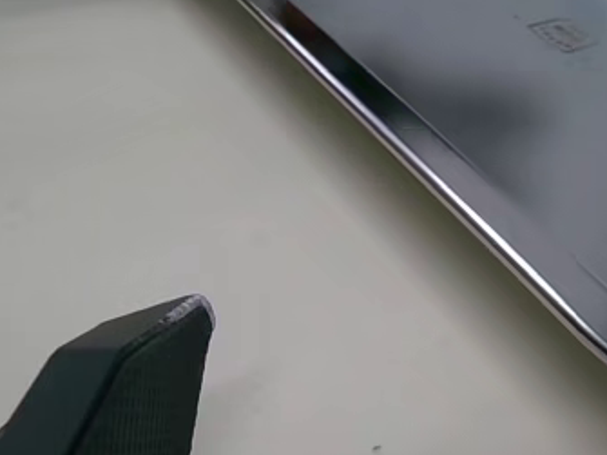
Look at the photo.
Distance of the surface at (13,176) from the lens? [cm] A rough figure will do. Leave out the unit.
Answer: 18
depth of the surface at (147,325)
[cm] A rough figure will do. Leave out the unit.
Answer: 9
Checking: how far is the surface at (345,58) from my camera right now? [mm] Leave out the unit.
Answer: 180
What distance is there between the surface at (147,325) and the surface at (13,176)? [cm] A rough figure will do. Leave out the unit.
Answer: 11
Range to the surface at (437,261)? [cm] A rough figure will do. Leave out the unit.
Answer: 16
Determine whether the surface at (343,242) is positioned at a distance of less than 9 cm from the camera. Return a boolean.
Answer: false
